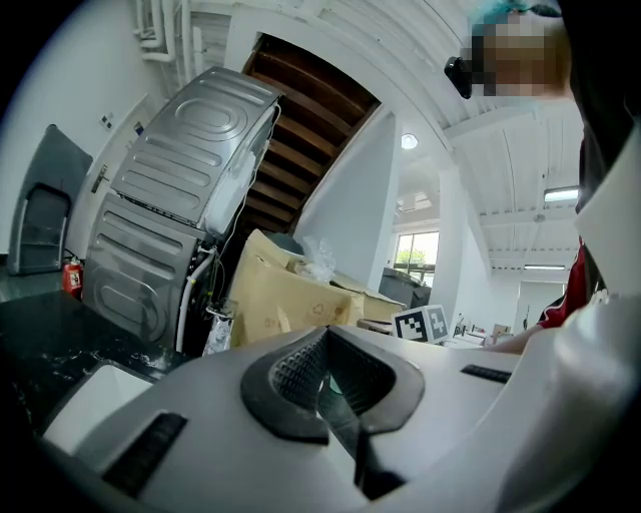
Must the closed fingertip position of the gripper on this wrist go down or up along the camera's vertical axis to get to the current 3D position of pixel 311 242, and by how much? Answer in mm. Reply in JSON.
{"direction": "up", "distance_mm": 96}

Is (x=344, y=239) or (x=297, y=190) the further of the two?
(x=297, y=190)

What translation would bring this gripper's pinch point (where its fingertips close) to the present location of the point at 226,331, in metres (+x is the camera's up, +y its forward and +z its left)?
(-0.096, 0.136, 0.192)

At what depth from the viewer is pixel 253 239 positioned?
0.736 metres

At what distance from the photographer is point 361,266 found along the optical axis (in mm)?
867

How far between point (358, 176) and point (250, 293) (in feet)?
4.309

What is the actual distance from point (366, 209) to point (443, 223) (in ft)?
3.048

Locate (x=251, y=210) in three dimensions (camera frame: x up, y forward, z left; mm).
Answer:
(625, 2023, 1012)

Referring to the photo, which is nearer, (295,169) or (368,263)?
(368,263)

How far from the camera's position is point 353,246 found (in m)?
0.993

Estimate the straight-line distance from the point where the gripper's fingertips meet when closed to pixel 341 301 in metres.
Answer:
0.294

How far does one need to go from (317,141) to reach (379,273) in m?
1.462

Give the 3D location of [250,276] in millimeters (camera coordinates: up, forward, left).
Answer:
(-52, 338, 169)

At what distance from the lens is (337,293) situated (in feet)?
1.261

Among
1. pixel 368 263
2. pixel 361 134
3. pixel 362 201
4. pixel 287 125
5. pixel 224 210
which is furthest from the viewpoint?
pixel 361 134

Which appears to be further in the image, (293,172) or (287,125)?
(293,172)

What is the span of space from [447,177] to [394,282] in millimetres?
1391

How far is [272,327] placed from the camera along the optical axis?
33.9 cm

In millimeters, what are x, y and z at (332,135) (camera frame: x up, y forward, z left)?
(1253, 1358, -104)

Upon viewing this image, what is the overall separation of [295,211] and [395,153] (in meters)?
1.452

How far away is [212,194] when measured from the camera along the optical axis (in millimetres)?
488

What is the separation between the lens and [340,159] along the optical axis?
66.47 inches

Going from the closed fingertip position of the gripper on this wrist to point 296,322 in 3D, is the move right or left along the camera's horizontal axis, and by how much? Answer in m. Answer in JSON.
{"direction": "left", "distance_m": 0.071}

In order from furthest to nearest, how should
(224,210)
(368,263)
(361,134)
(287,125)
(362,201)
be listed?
(361,134)
(287,125)
(362,201)
(368,263)
(224,210)

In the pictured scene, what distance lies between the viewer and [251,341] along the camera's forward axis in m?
0.323

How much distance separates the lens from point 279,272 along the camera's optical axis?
333 millimetres

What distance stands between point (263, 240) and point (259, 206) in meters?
1.411
